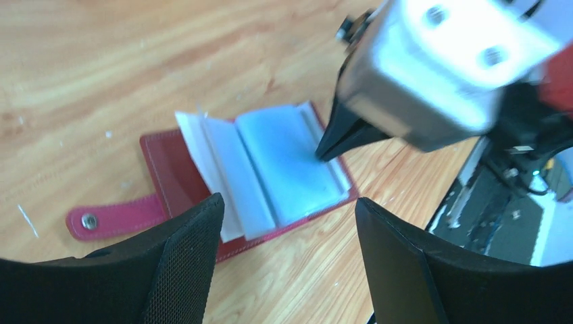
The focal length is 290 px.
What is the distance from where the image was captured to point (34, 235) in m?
0.171

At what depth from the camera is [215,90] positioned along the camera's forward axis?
0.838ft

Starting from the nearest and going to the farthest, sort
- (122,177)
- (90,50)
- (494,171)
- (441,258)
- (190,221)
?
(441,258) → (190,221) → (122,177) → (90,50) → (494,171)

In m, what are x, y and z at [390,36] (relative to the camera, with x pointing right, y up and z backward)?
(0.026, 0.034, -0.077)

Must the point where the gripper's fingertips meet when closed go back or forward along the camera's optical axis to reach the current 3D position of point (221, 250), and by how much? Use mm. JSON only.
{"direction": "forward", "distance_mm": 57}

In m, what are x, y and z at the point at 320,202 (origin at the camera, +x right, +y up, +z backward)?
(0.023, -0.030, -0.234)

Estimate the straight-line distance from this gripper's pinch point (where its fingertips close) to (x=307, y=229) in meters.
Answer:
0.097

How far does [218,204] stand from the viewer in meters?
0.140

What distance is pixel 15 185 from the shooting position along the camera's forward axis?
177mm

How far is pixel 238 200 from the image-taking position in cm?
20.9

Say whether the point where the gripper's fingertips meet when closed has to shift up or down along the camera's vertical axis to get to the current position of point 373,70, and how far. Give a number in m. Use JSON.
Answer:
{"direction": "up", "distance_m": 0.044}

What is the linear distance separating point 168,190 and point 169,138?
4.1 cm

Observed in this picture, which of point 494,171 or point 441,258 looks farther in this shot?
point 494,171

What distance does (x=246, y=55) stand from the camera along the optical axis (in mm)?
283

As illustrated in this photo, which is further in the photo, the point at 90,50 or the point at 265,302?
the point at 90,50

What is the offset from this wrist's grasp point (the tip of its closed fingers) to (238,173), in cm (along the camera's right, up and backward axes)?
(-3.9, 1.2, -6.8)

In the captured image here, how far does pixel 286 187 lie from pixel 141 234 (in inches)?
5.51

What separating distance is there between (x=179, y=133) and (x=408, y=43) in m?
0.189

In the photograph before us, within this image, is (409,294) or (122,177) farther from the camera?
(122,177)

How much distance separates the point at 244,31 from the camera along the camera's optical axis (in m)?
0.294

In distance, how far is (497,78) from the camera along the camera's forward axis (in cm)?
7.6

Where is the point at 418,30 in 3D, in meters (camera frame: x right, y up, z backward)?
(0.032, 0.034, -0.074)

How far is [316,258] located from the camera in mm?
231

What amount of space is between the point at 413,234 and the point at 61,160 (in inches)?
8.54

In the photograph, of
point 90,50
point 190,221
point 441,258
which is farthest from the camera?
point 90,50

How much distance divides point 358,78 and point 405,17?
0.064 ft
